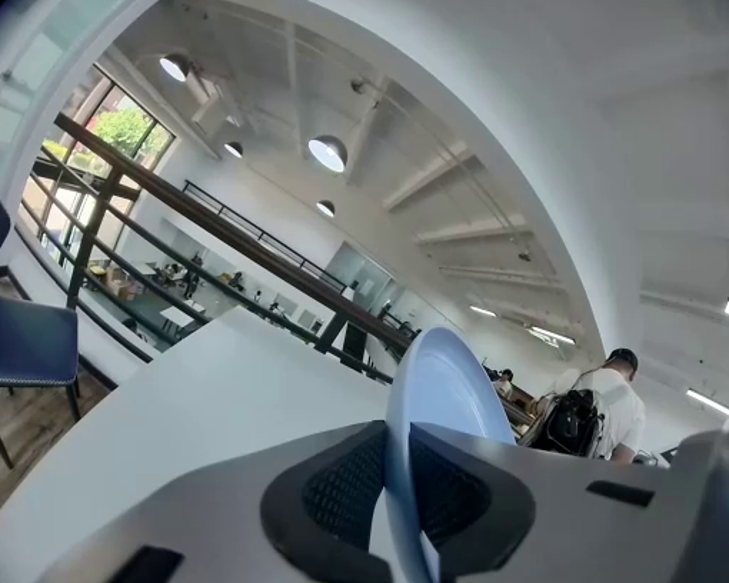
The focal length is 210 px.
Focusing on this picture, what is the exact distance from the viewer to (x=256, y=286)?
6.694m

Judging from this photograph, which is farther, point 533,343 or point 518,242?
point 533,343

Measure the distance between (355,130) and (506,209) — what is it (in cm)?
336.9

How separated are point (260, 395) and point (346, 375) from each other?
17.26 inches

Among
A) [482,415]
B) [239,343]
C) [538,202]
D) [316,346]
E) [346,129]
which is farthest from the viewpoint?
[346,129]

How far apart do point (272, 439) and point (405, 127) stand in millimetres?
4452

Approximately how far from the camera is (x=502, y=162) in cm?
109.5

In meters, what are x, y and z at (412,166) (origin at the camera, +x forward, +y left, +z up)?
(4.236, -0.959, 2.673)

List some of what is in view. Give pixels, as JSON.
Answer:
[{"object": "pale blue plate", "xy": [449, 400]}]

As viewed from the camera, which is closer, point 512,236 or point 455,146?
point 455,146

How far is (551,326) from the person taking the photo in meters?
4.226

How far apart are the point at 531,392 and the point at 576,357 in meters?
1.481

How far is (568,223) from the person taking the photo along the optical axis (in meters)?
1.224

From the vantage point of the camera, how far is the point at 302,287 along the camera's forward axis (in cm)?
94.0

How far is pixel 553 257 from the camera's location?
1411 millimetres

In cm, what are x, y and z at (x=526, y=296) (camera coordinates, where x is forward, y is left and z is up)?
(474.5, -420.7, -4.3)

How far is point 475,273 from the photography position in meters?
5.568

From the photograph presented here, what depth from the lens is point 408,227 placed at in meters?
6.802
